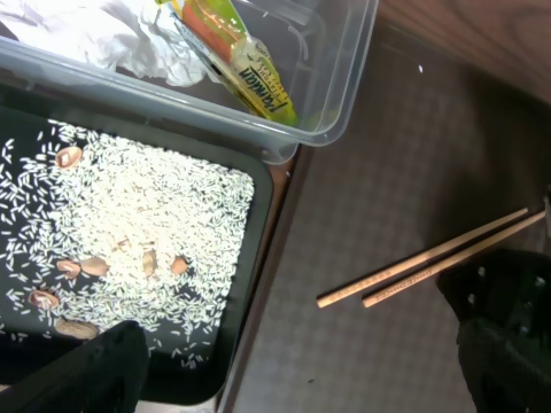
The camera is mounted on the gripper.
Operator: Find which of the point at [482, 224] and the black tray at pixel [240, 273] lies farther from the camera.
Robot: point at [482, 224]
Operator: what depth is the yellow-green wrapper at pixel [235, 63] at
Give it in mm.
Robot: 300
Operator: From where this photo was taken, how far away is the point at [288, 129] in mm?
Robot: 218
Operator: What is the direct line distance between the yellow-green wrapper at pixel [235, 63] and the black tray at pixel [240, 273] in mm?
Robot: 170
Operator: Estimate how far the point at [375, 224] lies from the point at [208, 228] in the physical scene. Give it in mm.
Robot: 150
